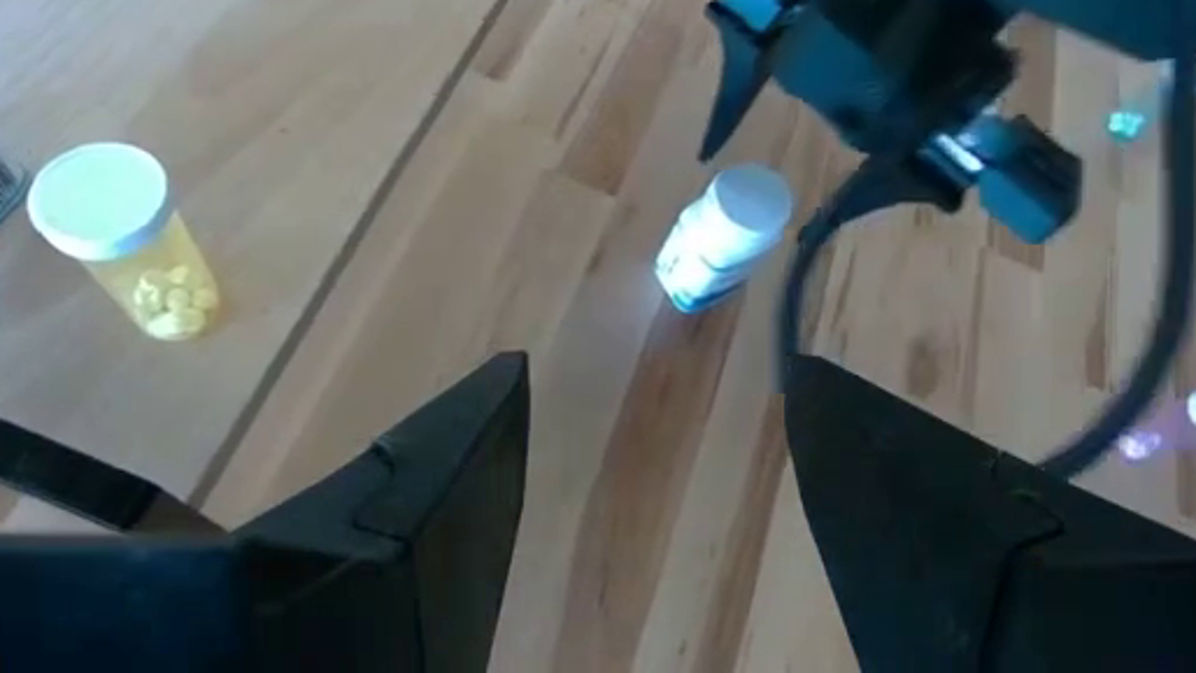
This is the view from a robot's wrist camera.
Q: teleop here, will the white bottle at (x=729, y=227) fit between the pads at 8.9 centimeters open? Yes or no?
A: Yes.
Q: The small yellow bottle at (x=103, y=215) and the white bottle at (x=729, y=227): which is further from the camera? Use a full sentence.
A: Checking the small yellow bottle at (x=103, y=215) against the white bottle at (x=729, y=227), the farther from the camera turns out to be the white bottle.
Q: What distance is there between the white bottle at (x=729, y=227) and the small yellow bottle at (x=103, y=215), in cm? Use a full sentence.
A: The segment joining the white bottle at (x=729, y=227) and the small yellow bottle at (x=103, y=215) has a length of 24.6 centimeters.
